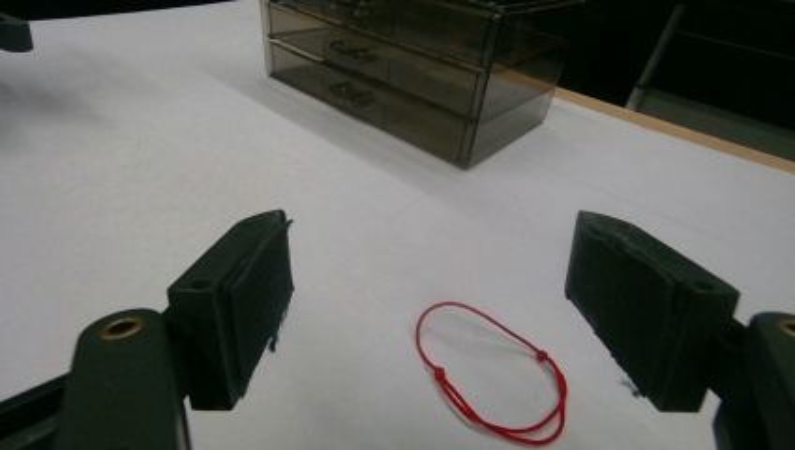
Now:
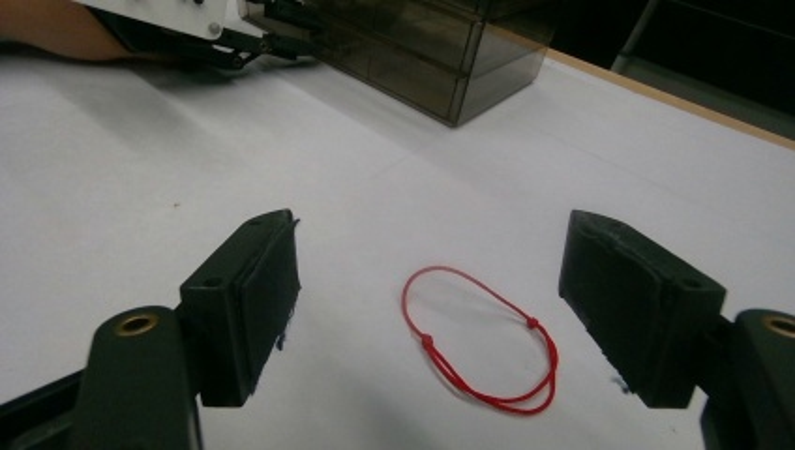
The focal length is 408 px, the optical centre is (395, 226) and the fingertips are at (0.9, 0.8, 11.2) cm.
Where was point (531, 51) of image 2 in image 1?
[539, 93]
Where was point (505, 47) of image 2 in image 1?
[513, 92]
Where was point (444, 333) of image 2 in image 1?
[457, 366]
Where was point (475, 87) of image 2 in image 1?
[484, 131]
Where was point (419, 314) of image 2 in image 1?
[432, 347]
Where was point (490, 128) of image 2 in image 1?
[501, 169]
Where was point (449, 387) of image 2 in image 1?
[460, 417]
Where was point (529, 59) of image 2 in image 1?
[537, 101]
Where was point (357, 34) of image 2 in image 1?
[372, 86]
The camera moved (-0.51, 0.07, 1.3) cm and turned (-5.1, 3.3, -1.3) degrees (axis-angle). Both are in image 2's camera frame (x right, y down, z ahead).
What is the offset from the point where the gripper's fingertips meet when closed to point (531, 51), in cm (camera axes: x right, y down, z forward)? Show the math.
Same point in image 1: (539, 93)
Lens distortion: small, but the parallax is too slight for a reliable depth
Depth ≈ 30.5 cm
Right of the camera = (x - centre x) · depth / focal length = (531 - 395) · 30.5 / 408 = 10.2 cm
Down from the camera = (y - centre y) · depth / focal length = (51 - 226) · 30.5 / 408 = -13.1 cm
Offset = (right, down, depth) - fingertips = (10.2, -13.1, 30.5) - (0.9, 0.8, 11.2) = (9.3, -13.9, 19.3) cm
Between the fingers? no
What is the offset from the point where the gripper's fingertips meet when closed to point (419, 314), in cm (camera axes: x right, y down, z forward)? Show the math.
Same point in image 1: (432, 347)
Lens distortion: small
With the camera's turn undone = (432, 347) rotated by (5.1, -3.3, 1.3) degrees = (406, 309)
Shift in x = 406 - 419 = -13 px
Pixels from centre = 406 - 395 = 11 px
Depth = (focal length · move right - pixels from centre · move ahead) / shift = (408 · (-0.51) - 11 · 1.3) / (-13) = (-208.08 - 14.3) / (-13) = -222.38 / (-13) = 17.1 cm
Right of the camera = (x - centre x) · depth / focal length = (419 - 395) · 17.1 / 408 = 1.0 cm
Down from the camera = (y - centre y) · depth / focal length = (314 - 226) · 17.1 / 408 = 3.7 cm
Offset = (right, down, depth) - fingertips = (1.0, 3.7, 17.1) - (0.9, 0.8, 11.2) = (0.1, 2.9, 5.9) cm
Between the fingers? no
